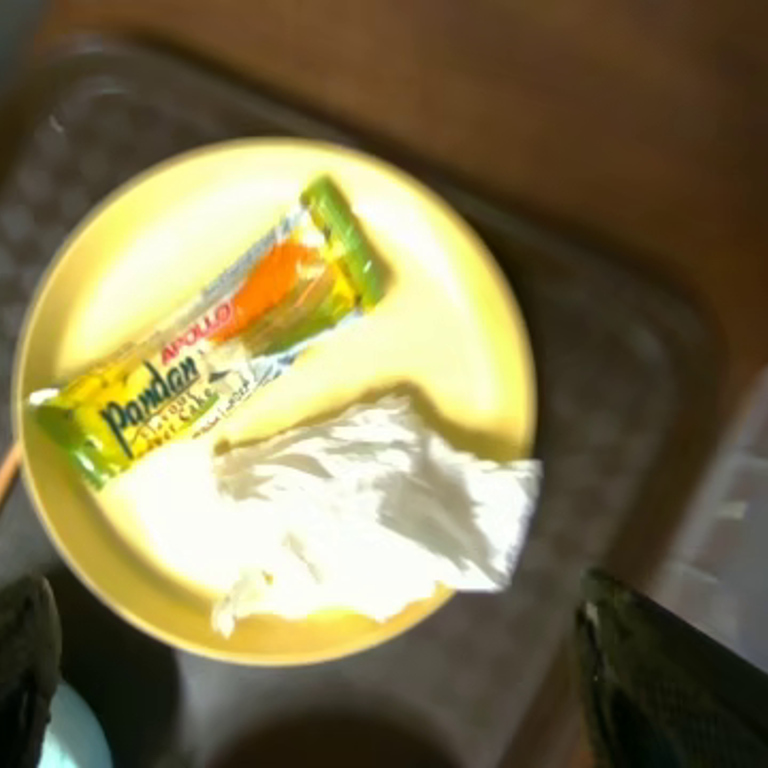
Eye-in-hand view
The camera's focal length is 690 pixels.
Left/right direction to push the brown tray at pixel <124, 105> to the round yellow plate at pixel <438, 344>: right.
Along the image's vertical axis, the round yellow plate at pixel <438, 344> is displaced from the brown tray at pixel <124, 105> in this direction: down.
